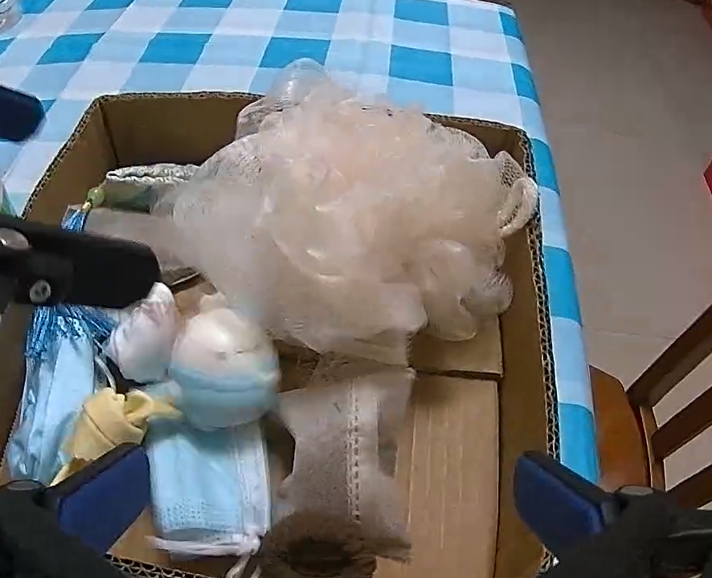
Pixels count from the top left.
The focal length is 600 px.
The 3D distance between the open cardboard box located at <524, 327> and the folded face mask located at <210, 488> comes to 15.2 cm.
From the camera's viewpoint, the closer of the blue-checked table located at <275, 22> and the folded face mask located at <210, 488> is the folded face mask.
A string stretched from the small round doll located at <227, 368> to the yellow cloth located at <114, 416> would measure 4.9 cm.
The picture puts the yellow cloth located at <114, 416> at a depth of 21.6 cm.
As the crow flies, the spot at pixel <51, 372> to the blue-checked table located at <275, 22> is 40.2 cm.
